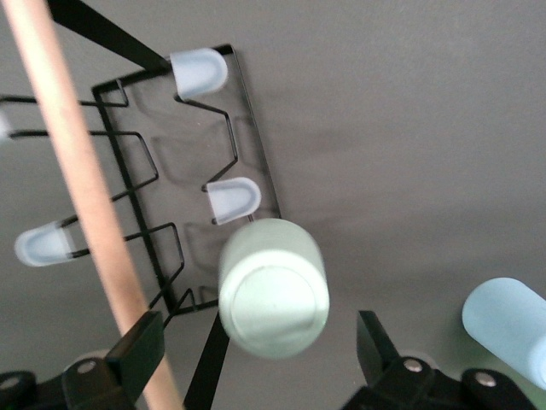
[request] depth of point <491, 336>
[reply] roughly 30.1cm
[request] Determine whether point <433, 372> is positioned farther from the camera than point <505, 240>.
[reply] nope
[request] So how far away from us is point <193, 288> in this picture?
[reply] roughly 33.1cm
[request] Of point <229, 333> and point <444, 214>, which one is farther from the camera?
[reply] point <444, 214>
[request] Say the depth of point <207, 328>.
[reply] roughly 33.9cm
